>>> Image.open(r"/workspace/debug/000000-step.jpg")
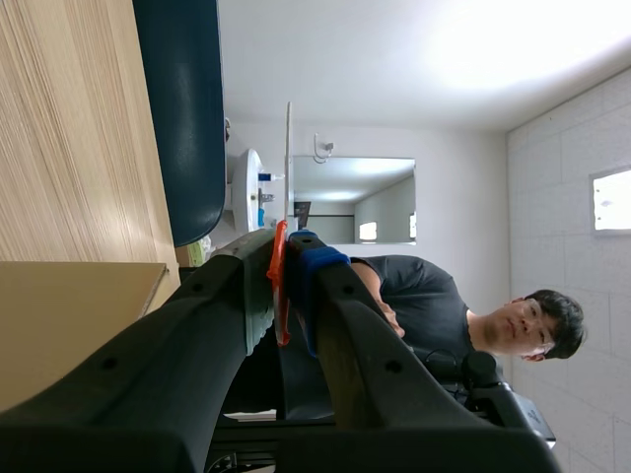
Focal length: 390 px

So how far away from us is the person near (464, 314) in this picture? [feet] 3.7 feet.
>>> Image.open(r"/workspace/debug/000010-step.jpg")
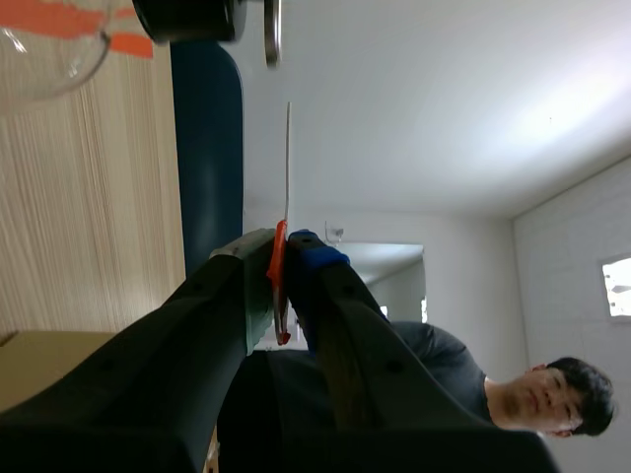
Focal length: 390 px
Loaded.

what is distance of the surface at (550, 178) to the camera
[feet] 7.3 feet.
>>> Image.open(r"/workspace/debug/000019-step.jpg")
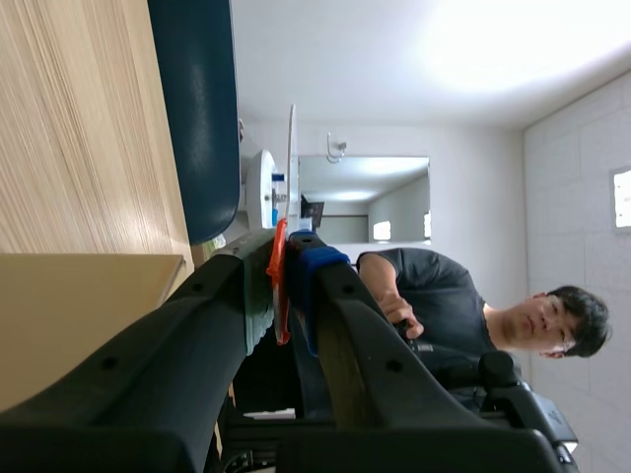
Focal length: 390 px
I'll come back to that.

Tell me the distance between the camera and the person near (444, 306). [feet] 3.5 feet.
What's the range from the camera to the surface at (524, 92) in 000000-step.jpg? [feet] 7.1 feet.
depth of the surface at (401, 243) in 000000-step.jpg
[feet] 9.5 feet.
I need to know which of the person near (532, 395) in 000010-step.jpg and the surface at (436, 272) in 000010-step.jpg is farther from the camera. The surface at (436, 272) in 000010-step.jpg.
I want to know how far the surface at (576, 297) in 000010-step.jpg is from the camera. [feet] 7.4 feet.
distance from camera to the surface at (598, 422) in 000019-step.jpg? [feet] 7.0 feet.
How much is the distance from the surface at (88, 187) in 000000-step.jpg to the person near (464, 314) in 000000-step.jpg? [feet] 3.4 feet.
